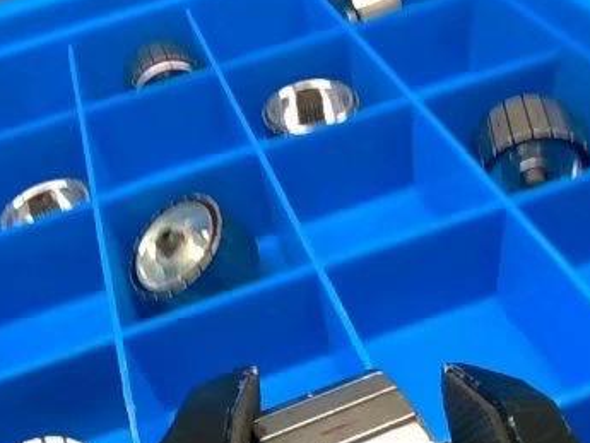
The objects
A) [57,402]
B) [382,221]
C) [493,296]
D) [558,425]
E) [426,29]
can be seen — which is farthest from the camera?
[426,29]

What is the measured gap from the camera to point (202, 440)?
0.254ft

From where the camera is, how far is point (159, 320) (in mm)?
159

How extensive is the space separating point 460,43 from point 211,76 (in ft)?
0.319

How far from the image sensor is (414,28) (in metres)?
0.258

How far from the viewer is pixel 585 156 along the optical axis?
19.4 cm

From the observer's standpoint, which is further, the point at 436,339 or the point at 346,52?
the point at 346,52

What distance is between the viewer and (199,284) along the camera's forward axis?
18.3 centimetres

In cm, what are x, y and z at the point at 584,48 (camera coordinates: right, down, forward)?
(8.6, -5.1, 20.7)

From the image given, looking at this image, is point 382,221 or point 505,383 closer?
point 505,383

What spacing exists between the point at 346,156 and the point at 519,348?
8.0cm

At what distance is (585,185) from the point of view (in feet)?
0.578

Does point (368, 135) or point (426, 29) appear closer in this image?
point (368, 135)

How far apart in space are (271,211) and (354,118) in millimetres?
38

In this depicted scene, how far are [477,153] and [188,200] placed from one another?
8.9cm

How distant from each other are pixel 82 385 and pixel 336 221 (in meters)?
0.100

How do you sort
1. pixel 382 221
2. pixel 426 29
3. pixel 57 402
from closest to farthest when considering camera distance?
pixel 57 402
pixel 382 221
pixel 426 29

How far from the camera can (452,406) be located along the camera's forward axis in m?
0.097

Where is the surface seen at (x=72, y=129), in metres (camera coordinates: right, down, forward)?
(-0.077, -0.032, 0.237)

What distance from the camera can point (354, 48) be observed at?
0.249m

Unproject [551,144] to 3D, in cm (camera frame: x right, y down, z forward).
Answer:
(7.3, -2.2, 19.5)

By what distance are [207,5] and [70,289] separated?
0.435ft

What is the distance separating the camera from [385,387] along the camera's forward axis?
3.50 inches
